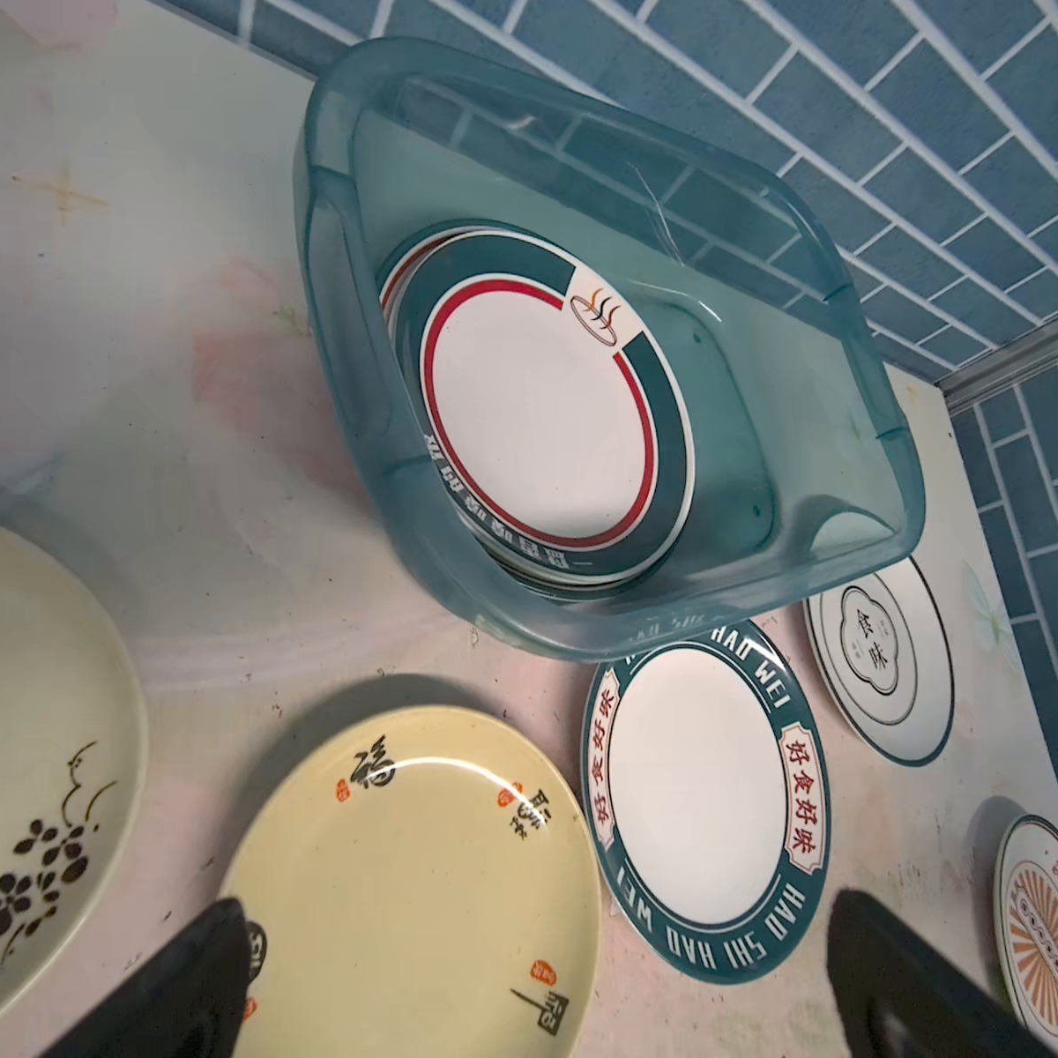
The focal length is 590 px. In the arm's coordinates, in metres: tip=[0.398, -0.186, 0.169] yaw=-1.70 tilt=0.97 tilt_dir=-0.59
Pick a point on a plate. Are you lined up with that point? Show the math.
Plate: at (703, 751)
Where the gripper would land if lowered vertically: (312, 852)
Error right in the image ~ 0.205 m
Error up in the image ~ 0.041 m
Image right, in the arm's axes = (cos(yaw), sin(yaw)) = (cos(-1.70), sin(-1.70)) = (-0.129, -0.992)
Image up, in the arm's axes = (-sin(yaw), cos(yaw)) = (0.992, -0.129)
Move = error right * image right + error up * image up = 0.205 * (-0.129, -0.992) + 0.041 * (0.992, -0.129) = (0.014, -0.209) m
New position = tip + move = (0.398, -0.186) + (0.014, -0.209) = (0.412, -0.395) m
Length of the move = sqrt(0.014**2 + (-0.209)**2) = 0.209 m
Lined up (within 0.02 m)? 0.209 >= 0.02, so no
